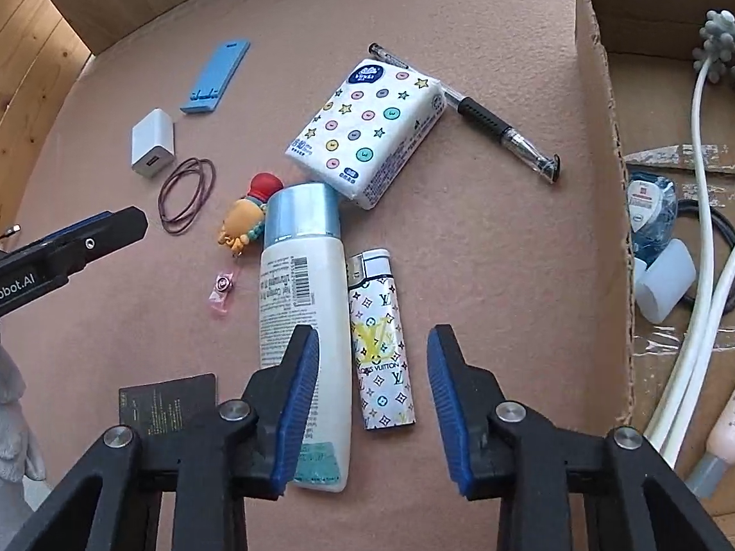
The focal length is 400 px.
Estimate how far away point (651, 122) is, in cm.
16.0
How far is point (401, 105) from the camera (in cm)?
18.8
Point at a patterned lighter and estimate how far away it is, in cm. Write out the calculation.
Location: (380, 341)
Opposite edges: (353, 343), (403, 336)
Apparent size = √((403 - 353)² + (343 - 336)²) = 50 px
Physical size ≈ 2.3 cm
Depth = focal length · physical size / apparent size = 400 · 2.3 / 50 = 18.4 cm
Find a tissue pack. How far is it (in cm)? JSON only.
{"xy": [370, 133], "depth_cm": 18.8}
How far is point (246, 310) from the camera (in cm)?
21.1
